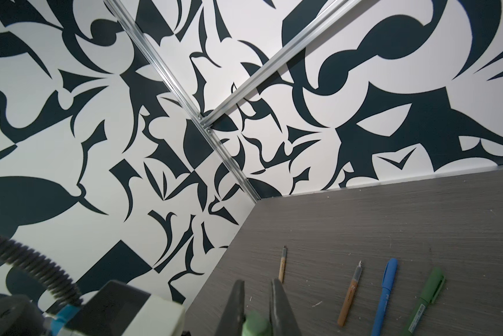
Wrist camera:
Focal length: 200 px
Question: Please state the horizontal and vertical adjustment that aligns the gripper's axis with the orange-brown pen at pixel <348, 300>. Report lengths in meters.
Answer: right: 0.173m, then down: 0.266m

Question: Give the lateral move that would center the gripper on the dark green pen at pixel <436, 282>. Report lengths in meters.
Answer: right: 0.283m

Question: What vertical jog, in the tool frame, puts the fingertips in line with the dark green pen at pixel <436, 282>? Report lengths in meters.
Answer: down: 0.186m

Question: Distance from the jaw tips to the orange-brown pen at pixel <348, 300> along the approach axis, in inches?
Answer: about 6.5in

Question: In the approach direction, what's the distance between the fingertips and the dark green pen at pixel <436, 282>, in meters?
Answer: about 0.140m

